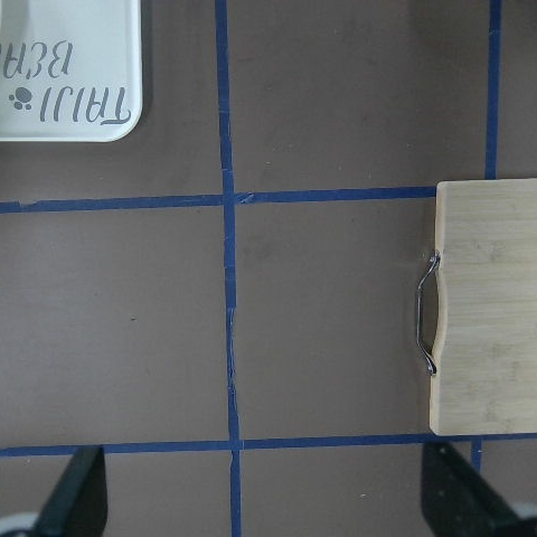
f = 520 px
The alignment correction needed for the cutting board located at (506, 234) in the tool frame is 23.9 cm to the right and 5.4 cm up.
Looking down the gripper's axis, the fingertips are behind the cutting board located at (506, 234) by 30.9 cm.
